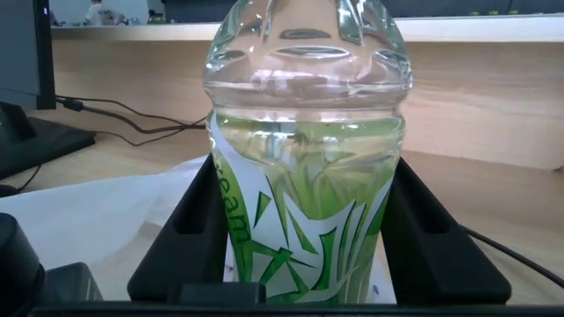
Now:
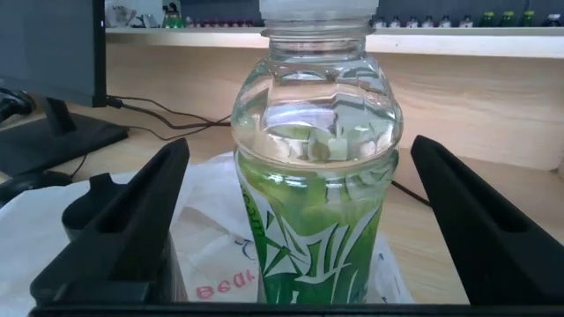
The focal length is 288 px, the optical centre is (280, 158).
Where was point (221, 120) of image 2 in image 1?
[196, 122]
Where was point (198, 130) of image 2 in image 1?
[171, 134]
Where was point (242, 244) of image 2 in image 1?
hidden
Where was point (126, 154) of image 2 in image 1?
[89, 162]
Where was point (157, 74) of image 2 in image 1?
[128, 74]
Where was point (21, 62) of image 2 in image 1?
out of view
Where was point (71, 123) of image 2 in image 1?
[31, 129]
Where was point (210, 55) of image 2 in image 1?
[183, 51]
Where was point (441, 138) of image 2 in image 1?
[435, 138]
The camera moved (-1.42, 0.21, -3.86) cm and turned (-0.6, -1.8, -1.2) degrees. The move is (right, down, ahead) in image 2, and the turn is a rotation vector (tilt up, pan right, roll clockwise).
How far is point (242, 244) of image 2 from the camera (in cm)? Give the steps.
Same point in image 1: hidden, so can't triangulate
Estimated depth ~ 24.9 cm
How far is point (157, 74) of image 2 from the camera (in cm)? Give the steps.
Same point in image 1: (128, 74)
Lens distortion: small
Corrected for the turn = (128, 74) rotated by (0.6, 1.8, 1.2) degrees = (141, 69)
Shift in x = 141 - 157 = -16 px
Pixels from centre = 141 - 280 = -139 px
Depth = (focal length * move right - pixels from centre * move ahead) / shift = (288 * (-1.42) - (-139) * (-3.86)) / (-16) = (-408.96 - 536.54) / (-16) = -945.5 / (-16) = 59.1 cm
